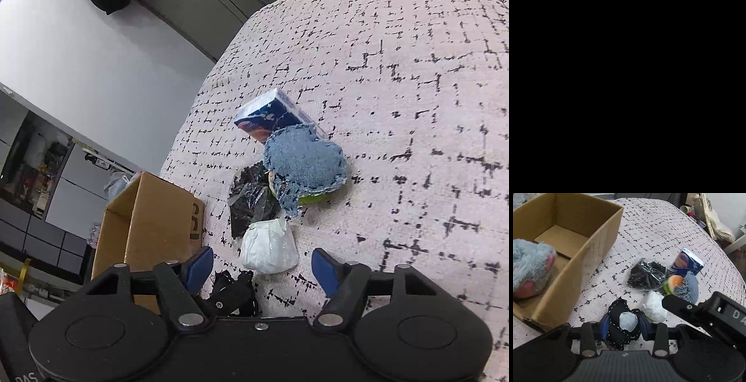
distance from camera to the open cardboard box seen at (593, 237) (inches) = 4
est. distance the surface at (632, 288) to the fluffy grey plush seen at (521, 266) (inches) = 7
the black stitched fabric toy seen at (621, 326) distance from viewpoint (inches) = 5
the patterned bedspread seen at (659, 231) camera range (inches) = 13
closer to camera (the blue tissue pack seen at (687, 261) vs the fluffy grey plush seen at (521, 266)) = fluffy grey plush
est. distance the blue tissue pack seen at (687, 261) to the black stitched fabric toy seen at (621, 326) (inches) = 6
